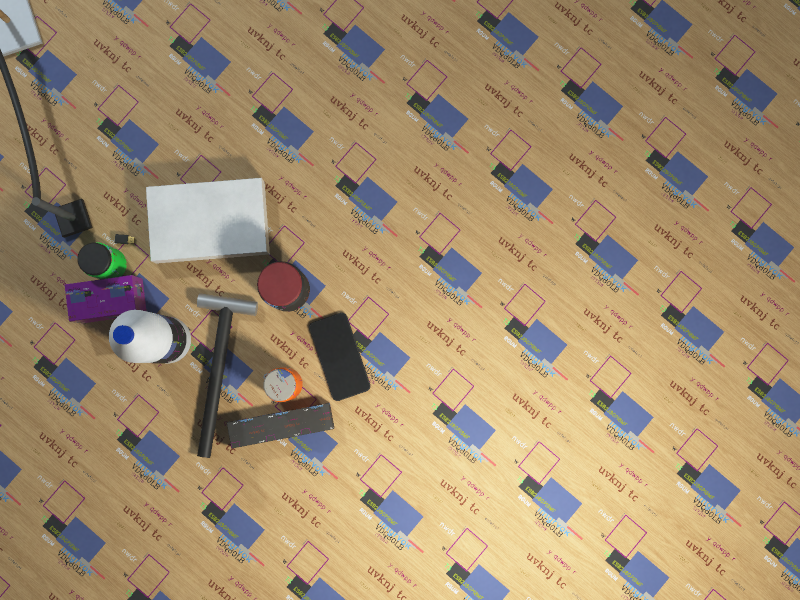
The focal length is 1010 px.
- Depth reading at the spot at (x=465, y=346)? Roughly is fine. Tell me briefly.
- The camera is 1.9 metres from the spot at (x=465, y=346).
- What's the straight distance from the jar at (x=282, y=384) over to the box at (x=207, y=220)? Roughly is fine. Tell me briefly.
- Approximately 0.3 metres.
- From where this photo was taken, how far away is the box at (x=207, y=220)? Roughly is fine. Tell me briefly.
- The box at (x=207, y=220) sits about 1.9 metres away.
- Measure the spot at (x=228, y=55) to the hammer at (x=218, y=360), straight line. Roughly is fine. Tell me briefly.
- Close to 0.6 metres.
